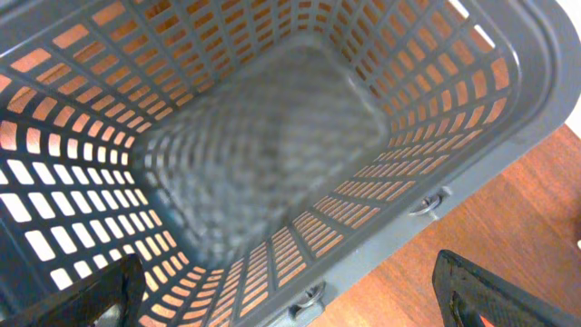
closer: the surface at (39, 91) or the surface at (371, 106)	surface at (39, 91)
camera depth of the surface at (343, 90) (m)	0.467
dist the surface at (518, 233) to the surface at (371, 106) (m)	0.322
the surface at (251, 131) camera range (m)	0.452
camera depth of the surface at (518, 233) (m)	0.479
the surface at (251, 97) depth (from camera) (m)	0.458
